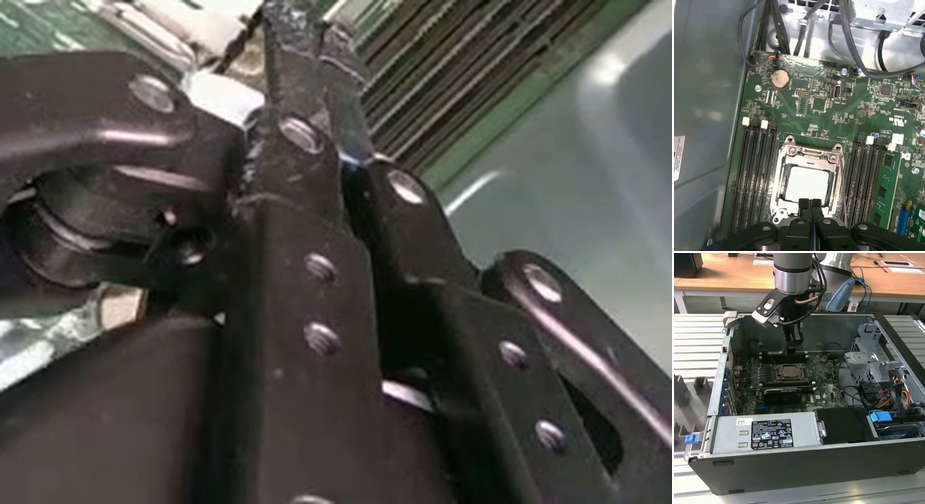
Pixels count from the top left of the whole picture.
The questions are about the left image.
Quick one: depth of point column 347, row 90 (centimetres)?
14.6
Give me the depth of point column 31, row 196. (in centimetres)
10.3
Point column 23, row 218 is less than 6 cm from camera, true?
No.
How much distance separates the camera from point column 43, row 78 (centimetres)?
10.0
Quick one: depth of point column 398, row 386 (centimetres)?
9.9
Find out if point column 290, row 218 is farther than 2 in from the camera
Yes.
